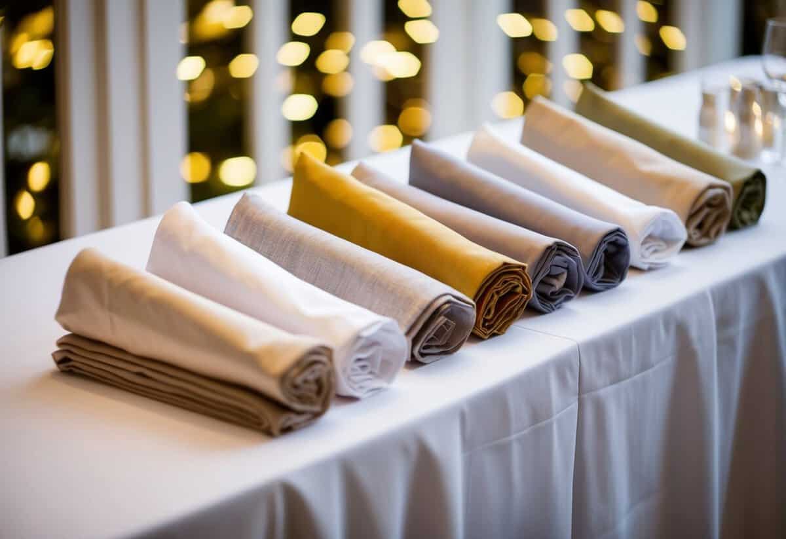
What distance is the linen napkin at 187,348 from the camera at? Give it in centimetres. 99.6 centimetres
Please report the distance between the lens and the point at 605,260. Give it in centimetres. 121.7 centimetres
Now find how far the linen napkin at 187,348 is from the yellow napkin at 411,240. Give it in centimetres. 23.0 centimetres
